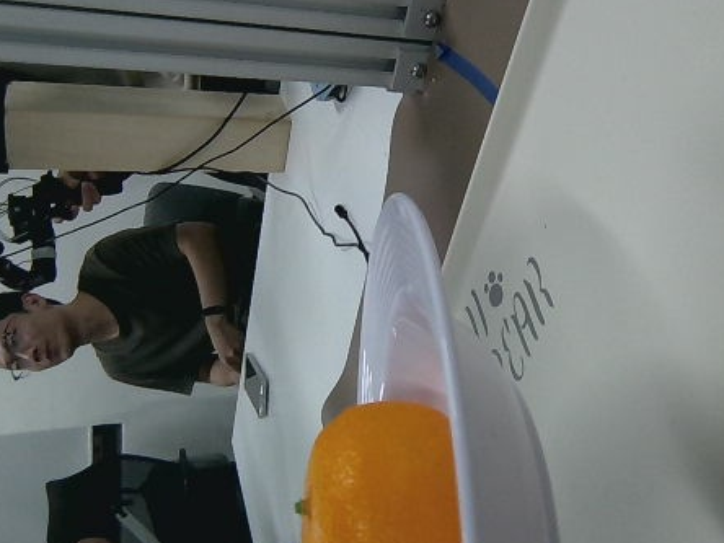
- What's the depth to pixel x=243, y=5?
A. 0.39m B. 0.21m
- A.
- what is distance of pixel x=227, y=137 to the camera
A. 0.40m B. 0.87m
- B.
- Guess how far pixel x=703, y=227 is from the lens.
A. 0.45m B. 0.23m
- B.
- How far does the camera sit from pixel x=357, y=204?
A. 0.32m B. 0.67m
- B.
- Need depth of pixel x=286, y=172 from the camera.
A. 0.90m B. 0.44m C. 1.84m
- A.
